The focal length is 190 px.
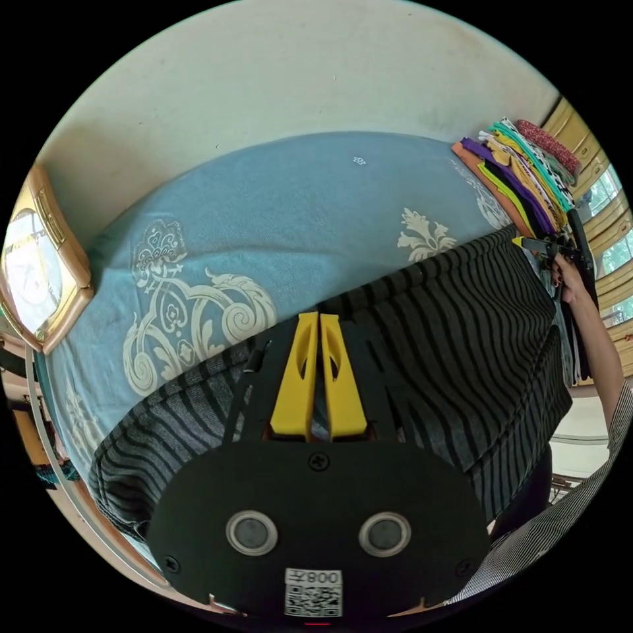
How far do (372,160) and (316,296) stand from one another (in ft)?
1.282

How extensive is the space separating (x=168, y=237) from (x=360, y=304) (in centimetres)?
38.0

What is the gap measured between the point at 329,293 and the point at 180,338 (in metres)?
0.250

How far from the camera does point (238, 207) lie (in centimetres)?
28.9

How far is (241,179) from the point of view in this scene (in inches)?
11.80

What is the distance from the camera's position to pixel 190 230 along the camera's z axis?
0.274 metres

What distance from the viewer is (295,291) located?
0.905 feet

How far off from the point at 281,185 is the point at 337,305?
0.271 meters

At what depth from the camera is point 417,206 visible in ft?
1.088

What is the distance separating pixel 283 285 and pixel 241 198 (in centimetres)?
20.7

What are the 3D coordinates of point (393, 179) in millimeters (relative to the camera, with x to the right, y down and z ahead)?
(176, -334, 338)

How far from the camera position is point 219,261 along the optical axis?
10.67 inches

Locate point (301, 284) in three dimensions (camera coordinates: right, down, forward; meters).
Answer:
(-0.025, -0.057, 0.278)

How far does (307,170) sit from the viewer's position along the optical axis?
31.6 centimetres

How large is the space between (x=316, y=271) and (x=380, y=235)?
143 millimetres

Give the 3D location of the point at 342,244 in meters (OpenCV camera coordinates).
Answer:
(0.041, -0.131, 0.294)

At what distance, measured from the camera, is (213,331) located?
0.257m

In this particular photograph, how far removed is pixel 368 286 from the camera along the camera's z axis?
0.855 feet
